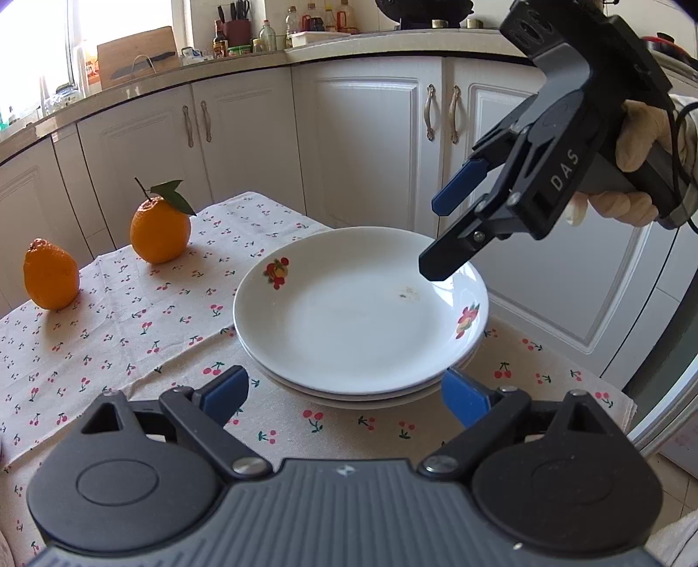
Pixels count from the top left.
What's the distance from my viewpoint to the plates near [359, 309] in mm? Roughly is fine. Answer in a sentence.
The camera is separated from the plates near [359, 309] by 254 millimetres.
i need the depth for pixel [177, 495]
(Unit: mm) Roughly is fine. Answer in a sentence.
By my estimate, pixel [177, 495] is 46 millimetres from the camera.
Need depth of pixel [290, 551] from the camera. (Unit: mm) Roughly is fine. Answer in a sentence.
The distance between the lens and pixel [290, 551] is 37 millimetres.
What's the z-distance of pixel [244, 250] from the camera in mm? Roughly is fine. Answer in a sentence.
Looking through the camera, pixel [244, 250] is about 373 millimetres away.
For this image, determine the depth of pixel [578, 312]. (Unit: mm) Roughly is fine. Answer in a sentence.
Pixel [578, 312] lies at roughly 635 millimetres from the camera.
